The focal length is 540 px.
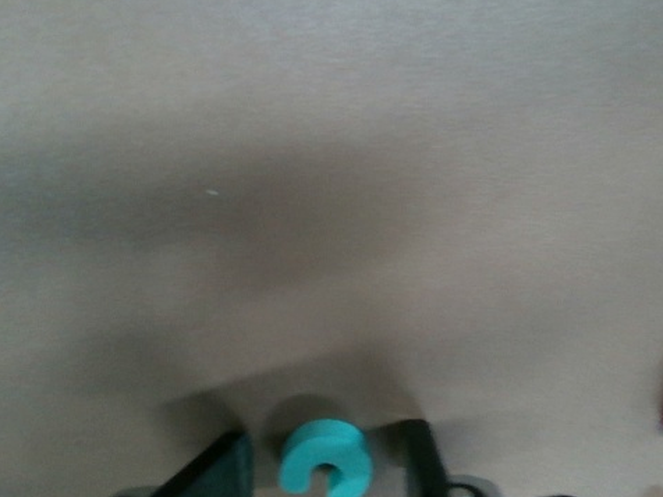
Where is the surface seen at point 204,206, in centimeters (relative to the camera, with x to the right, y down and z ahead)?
(-3.1, -1.0, 13.2)

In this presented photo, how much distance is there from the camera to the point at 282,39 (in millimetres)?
121

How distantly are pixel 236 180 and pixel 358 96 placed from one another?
3.5 centimetres

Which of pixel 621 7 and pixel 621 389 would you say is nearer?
pixel 621 7

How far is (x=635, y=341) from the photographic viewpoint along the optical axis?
0.497 ft

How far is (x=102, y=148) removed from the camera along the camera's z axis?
0.414ft

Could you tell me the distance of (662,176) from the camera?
0.136 m

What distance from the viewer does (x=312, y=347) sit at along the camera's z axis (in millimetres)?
146

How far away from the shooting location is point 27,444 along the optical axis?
150mm

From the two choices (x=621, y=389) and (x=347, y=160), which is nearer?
(x=347, y=160)

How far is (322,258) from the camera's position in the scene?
0.138 m

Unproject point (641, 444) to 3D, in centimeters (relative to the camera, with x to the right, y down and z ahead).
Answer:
(9.7, 6.2, 16.3)

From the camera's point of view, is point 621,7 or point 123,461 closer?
point 621,7

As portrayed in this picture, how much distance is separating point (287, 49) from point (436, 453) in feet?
0.345

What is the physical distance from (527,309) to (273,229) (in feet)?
0.237

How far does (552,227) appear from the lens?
0.139 metres

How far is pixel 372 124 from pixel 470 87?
2.5cm

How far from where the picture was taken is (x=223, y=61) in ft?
0.400

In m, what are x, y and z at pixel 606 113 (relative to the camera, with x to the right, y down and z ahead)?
(0.068, -0.034, 0.130)

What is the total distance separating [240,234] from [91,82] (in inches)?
1.86

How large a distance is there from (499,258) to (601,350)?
44 millimetres
